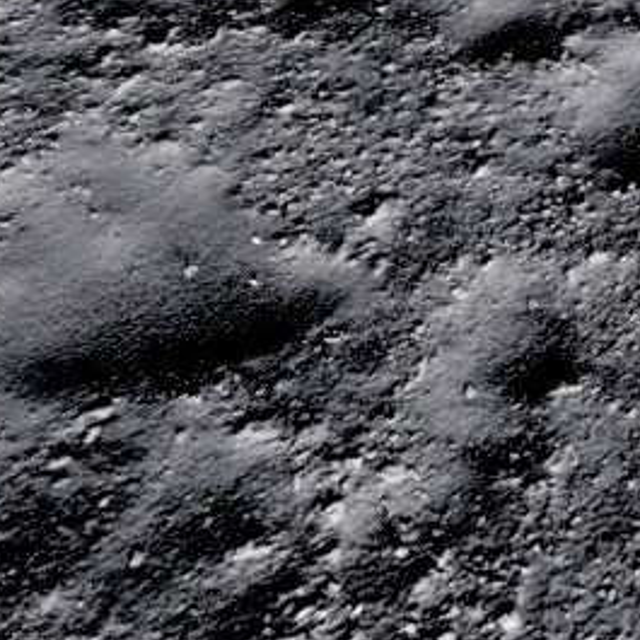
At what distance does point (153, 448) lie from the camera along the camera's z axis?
10.7 ft

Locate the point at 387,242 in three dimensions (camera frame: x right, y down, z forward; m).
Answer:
(0.33, -0.37, 3.58)

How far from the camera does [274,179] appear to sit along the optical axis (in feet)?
12.5

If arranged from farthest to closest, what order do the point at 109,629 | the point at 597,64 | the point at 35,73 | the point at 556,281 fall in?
the point at 35,73 > the point at 597,64 > the point at 556,281 > the point at 109,629

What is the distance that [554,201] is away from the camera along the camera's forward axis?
11.8 feet

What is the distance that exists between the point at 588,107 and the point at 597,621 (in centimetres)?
246

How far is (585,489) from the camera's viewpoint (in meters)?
2.95

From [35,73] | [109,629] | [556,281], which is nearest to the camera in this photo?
[109,629]

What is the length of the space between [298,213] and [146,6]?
1.84 metres

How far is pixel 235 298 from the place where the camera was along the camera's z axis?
3.52 m

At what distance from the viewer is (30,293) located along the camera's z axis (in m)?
3.65

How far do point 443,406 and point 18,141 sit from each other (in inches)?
99.1

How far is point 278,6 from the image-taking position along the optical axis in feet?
14.6

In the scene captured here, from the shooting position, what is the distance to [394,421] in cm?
317

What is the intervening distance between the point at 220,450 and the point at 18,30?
9.31 feet

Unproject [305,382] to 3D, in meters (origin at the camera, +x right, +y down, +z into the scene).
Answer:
(-0.03, 0.22, 3.30)

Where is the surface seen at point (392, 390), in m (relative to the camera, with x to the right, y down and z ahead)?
(0.31, 0.26, 3.24)

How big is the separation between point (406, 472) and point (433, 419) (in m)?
0.23

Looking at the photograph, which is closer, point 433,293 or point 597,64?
point 433,293

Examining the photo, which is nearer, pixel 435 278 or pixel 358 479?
pixel 358 479

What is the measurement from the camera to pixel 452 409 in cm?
317

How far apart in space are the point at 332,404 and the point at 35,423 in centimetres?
113

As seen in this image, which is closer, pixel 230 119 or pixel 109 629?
pixel 109 629
